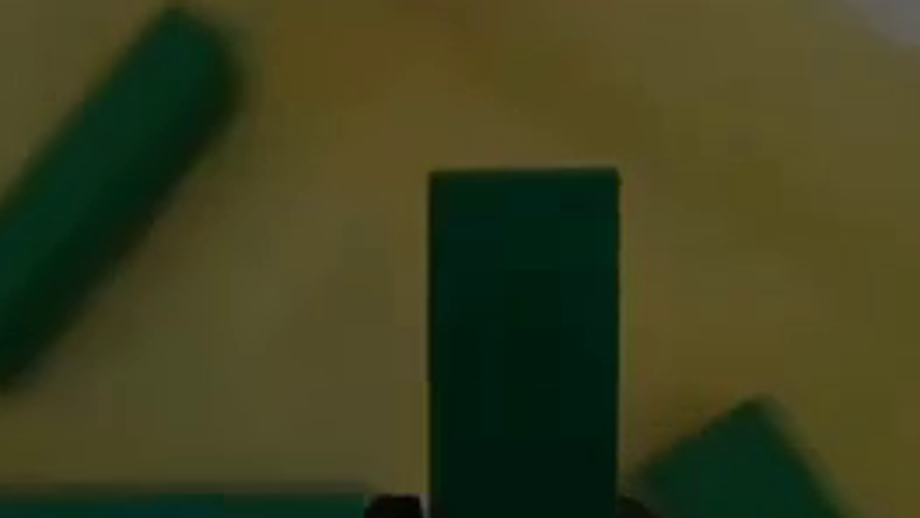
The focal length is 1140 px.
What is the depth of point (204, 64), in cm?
20.1
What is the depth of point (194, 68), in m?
0.200
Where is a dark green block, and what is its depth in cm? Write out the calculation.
Position in the image: (68, 218)
Edges: (36, 158), (133, 238)
Size in pixels = √((133 - 36)² + (238 - 158)²) = 126 px
Actual size ≈ 2.2 cm
Depth = focal length × actual size / size in pixels = 1140 × 2.2 / 126 = 19.9 cm
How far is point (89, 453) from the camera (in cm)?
20.7
